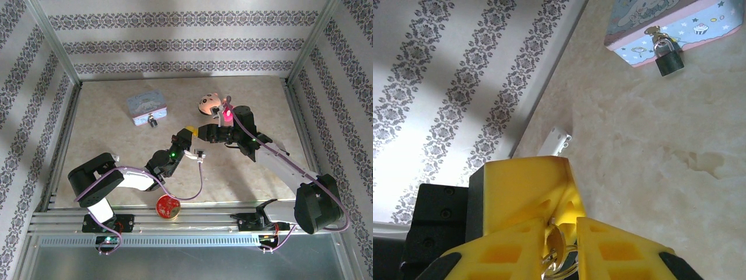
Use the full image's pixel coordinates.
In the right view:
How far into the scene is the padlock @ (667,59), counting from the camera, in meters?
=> 0.327 meters
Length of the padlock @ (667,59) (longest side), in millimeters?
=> 50 millimeters
